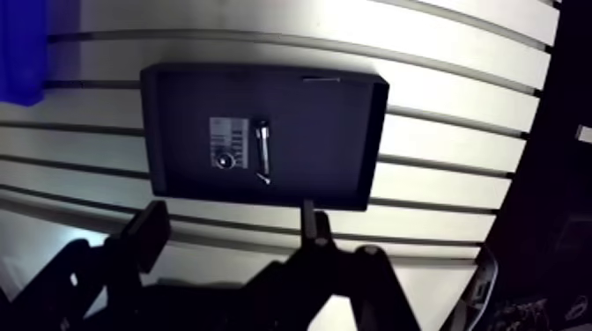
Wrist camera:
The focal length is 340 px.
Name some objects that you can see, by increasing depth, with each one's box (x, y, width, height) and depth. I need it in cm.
1. blue plastic bin: [0, 0, 47, 106]; 21.9 cm
2. black tray: [141, 63, 247, 147]; 30.4 cm

